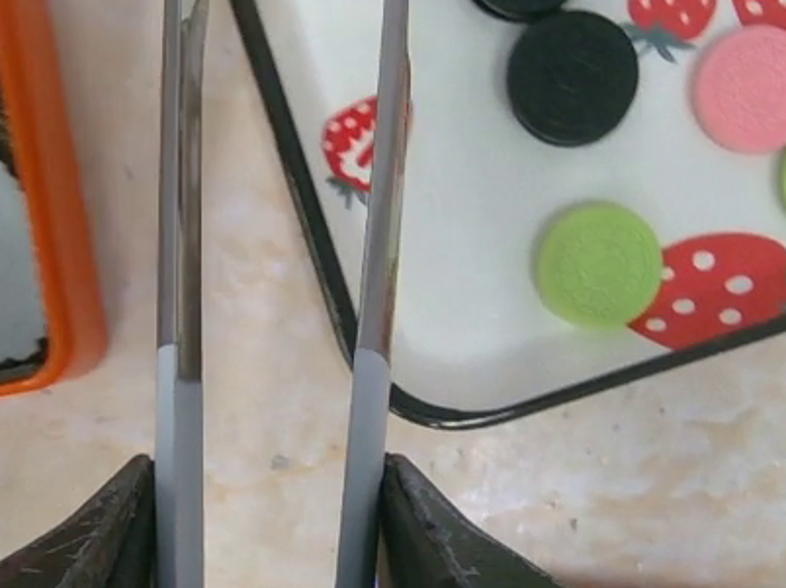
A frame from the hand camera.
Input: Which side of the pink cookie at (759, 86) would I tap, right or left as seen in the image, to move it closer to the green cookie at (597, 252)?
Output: Right.
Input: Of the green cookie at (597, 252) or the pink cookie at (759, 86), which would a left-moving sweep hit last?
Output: The green cookie.
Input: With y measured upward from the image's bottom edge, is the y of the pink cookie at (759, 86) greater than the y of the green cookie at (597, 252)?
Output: Yes.
